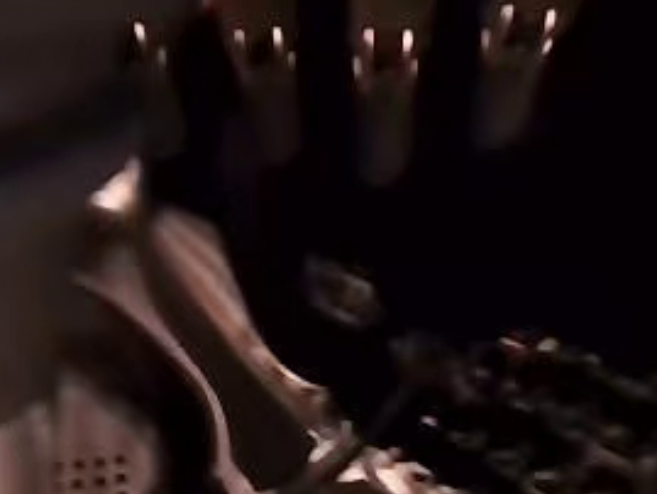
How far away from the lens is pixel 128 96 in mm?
71

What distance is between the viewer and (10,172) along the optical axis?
0.065 m

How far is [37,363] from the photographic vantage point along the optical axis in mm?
76

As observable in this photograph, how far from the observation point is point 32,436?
0.259ft

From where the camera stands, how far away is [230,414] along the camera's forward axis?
422 millimetres

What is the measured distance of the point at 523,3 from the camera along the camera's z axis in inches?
4.85
